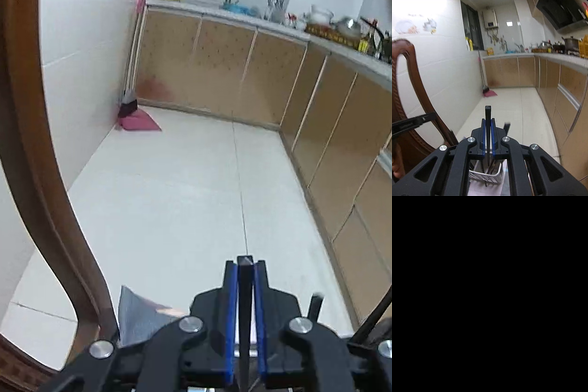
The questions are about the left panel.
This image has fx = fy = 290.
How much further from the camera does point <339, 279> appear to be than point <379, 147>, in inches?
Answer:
approximately 5.6 in
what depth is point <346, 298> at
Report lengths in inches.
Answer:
approximately 36.5 in
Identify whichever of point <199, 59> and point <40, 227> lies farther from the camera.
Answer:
point <199, 59>
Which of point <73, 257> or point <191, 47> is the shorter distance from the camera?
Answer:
point <73, 257>
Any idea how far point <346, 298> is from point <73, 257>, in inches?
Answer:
approximately 39.9 in
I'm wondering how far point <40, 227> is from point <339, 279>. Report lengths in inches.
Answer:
approximately 43.5 in
